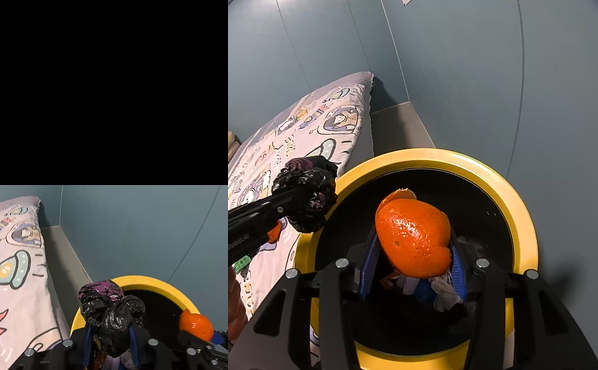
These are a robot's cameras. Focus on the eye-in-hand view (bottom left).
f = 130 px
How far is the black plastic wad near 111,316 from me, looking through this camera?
9.2 cm

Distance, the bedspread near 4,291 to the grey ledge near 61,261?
85.1 cm

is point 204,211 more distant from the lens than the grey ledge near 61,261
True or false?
false

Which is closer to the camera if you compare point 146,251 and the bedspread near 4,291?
the bedspread near 4,291

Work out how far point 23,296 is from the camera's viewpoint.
23.6 cm

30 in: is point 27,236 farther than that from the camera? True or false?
false

